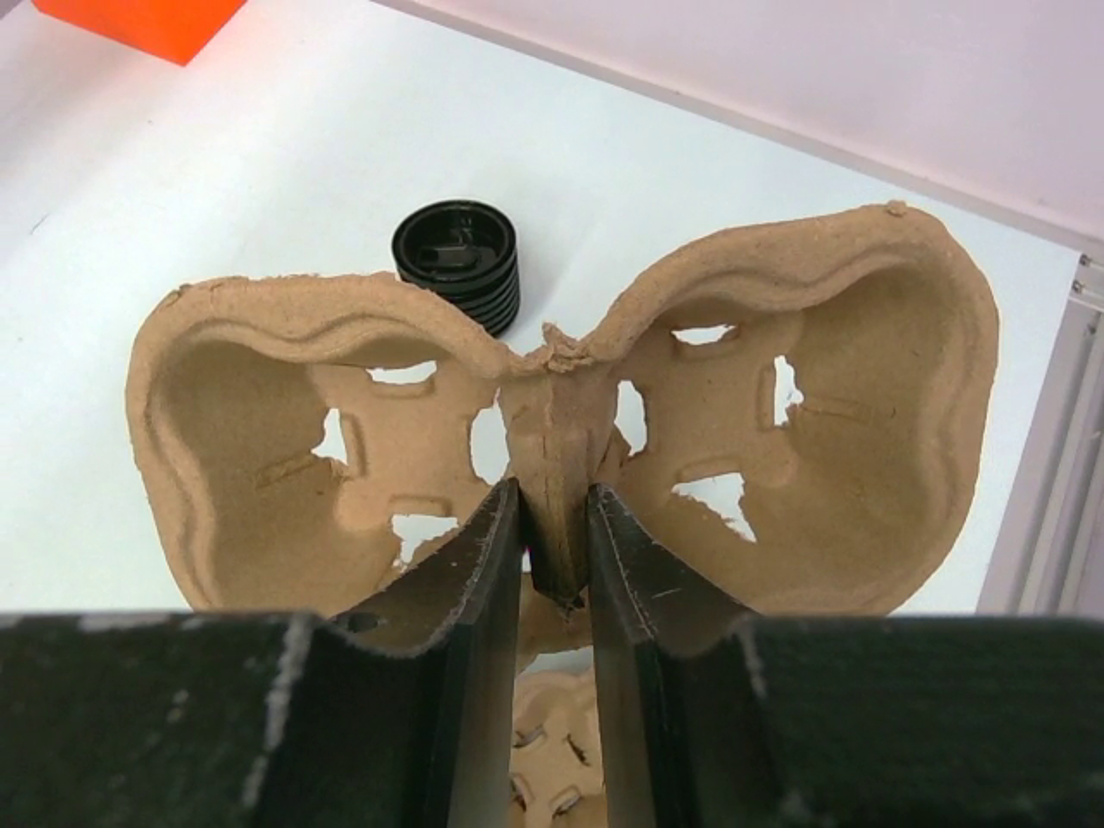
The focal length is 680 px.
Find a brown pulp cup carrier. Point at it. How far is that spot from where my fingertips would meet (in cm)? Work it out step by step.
Where the fingertips would meet: at (554, 495), depth ≈ 14.9 cm
Brown pulp cup carrier: at (875, 306), depth ≈ 16.2 cm
Forward = object depth - fingertip depth = 16.2 - 14.9 = 1.3 cm
Right of the fingertips ≈ 7.7 cm
Down from the fingertips ≈ -4.4 cm
Distance = √(forward² + right² + down²) = √(1.3² + 7.7² + (-4.4)²) = 9.0 cm
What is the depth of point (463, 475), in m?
0.190
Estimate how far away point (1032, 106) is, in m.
0.511
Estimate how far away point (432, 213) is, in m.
0.504
